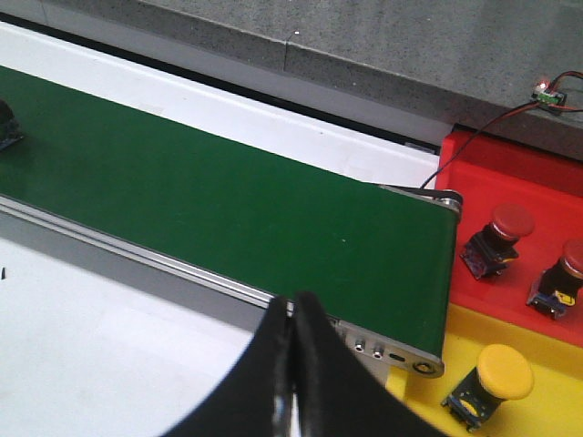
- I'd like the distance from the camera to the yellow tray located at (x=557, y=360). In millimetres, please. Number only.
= 386
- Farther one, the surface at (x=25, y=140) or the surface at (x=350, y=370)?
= surface at (x=25, y=140)
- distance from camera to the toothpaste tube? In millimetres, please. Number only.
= not in the image
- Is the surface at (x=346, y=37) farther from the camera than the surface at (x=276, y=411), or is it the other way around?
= surface at (x=346, y=37)
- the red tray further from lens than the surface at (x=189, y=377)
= yes
